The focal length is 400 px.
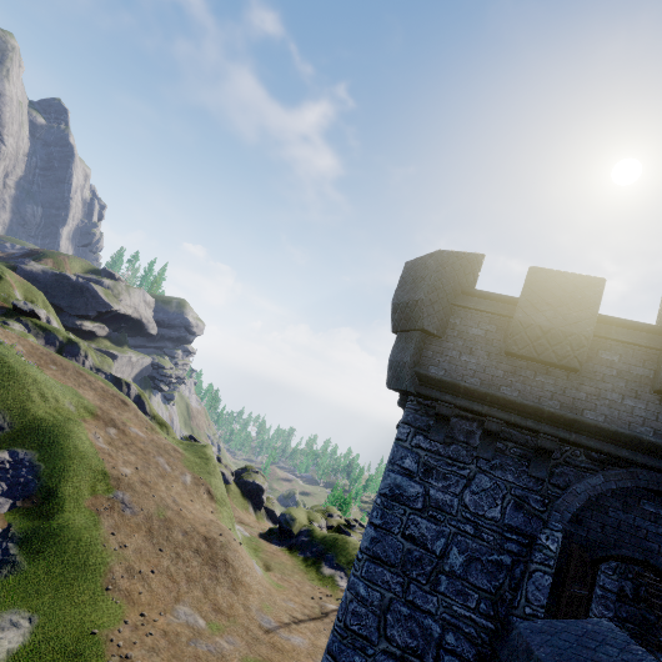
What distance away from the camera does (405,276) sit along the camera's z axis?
9.64 m

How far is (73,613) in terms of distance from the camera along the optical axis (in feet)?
61.5

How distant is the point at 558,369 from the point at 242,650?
22.3 m

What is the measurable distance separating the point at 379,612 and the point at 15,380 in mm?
35869

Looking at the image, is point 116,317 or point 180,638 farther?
point 116,317

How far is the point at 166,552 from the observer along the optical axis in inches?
995

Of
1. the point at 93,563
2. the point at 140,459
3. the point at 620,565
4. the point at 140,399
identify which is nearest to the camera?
the point at 620,565

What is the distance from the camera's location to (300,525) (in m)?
45.0

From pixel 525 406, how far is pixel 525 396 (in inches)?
7.9

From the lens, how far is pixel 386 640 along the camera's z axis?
7635 millimetres

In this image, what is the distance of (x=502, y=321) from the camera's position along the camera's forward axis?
834 centimetres

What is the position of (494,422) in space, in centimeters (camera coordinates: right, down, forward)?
(330, 187, 791)

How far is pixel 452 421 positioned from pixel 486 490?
1489 millimetres

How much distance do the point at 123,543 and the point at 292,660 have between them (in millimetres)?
12006

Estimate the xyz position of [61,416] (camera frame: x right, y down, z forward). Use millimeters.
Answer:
(-22162, 7157, 33338)

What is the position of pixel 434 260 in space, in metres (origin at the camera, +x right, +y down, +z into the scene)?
(2.27, -1.52, 8.73)

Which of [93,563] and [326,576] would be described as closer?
[93,563]

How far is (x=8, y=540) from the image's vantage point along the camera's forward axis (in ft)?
71.0

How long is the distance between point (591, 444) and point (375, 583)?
16.6 ft

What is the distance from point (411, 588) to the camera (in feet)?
25.5

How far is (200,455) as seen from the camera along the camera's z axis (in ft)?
135

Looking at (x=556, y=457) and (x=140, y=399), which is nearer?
(x=556, y=457)

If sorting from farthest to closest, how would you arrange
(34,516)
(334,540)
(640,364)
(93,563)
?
1. (334,540)
2. (34,516)
3. (93,563)
4. (640,364)
